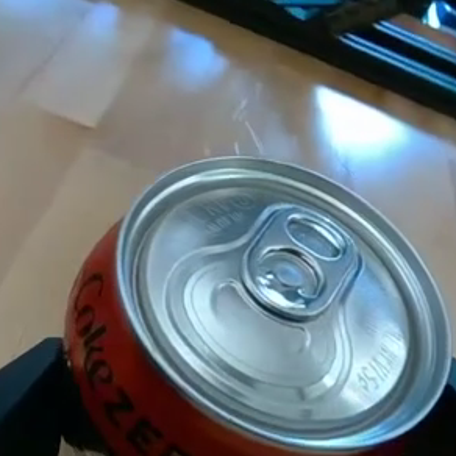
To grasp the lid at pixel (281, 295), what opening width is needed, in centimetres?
5.5cm

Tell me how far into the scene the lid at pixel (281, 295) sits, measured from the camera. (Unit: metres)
0.081m

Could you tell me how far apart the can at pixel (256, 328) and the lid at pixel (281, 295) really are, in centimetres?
0.7cm

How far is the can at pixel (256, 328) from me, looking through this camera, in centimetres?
7.8cm

